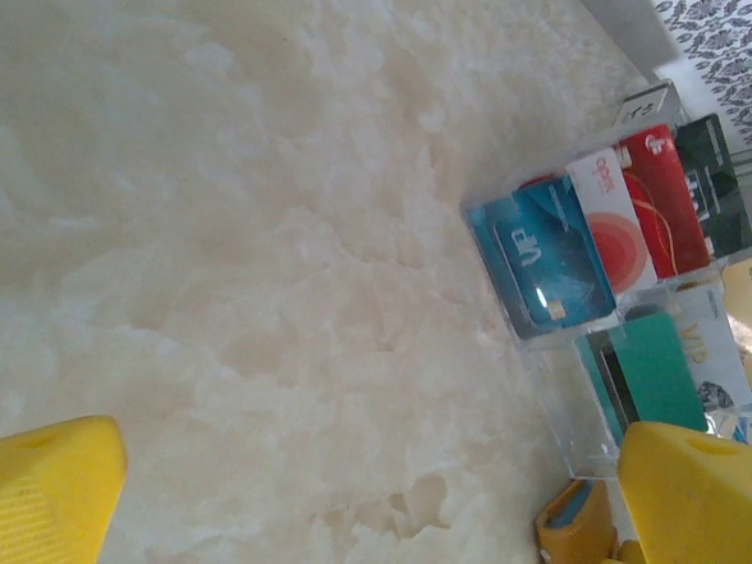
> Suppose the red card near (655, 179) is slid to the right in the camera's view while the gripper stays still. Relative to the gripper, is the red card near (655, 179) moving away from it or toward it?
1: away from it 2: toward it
1
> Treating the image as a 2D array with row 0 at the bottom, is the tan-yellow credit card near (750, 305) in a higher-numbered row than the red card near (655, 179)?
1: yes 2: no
2
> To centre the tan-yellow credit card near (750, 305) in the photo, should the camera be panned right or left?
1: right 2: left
1
